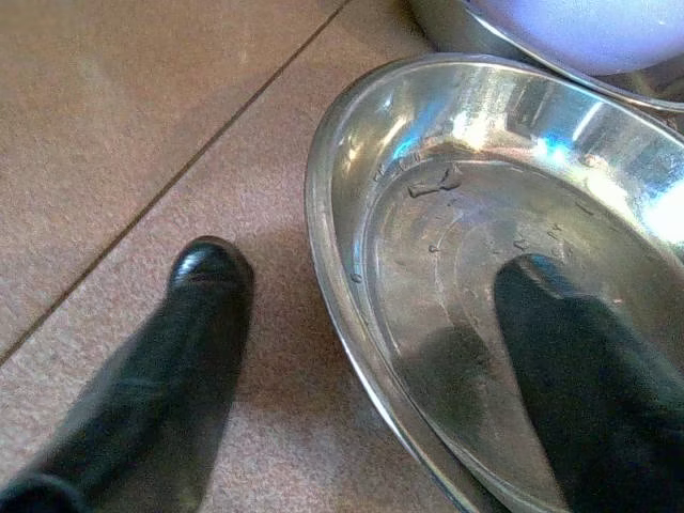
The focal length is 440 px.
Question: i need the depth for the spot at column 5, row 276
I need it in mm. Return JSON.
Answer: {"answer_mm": 100}

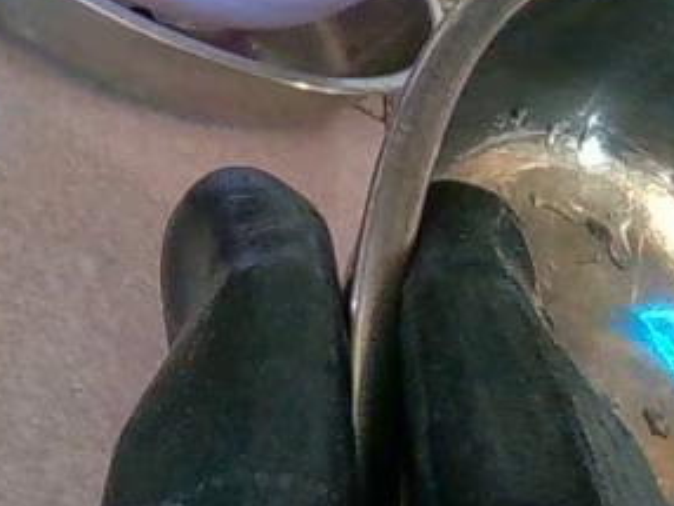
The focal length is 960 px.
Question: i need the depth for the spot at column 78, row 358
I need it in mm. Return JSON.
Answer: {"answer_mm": 171}

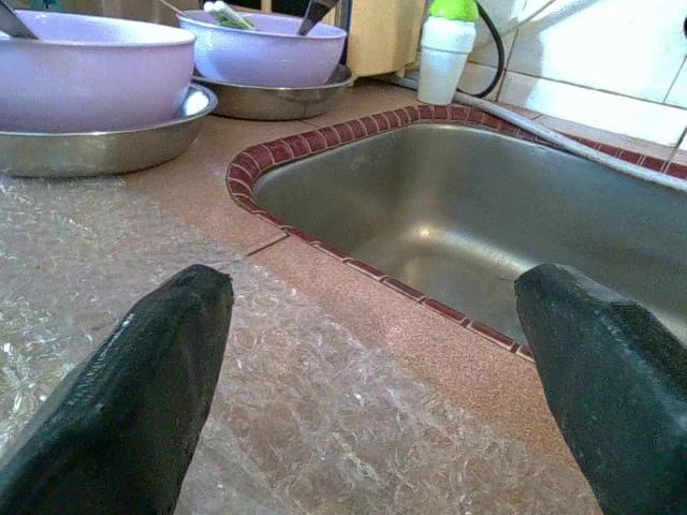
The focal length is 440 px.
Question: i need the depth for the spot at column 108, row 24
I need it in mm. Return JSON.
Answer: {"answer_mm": 303}

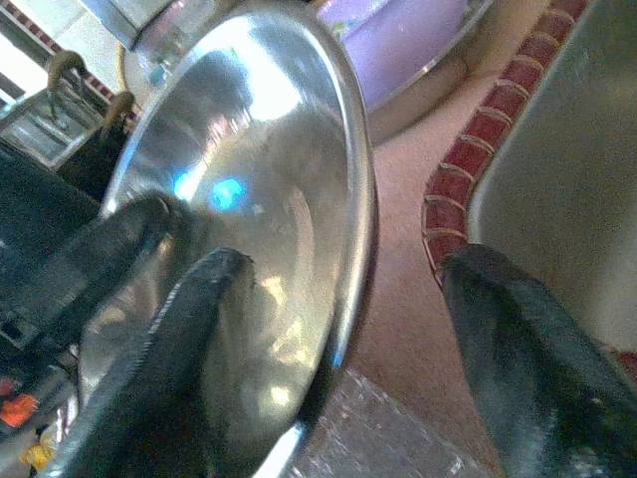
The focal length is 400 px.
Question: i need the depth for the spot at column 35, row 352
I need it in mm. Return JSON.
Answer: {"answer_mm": 152}

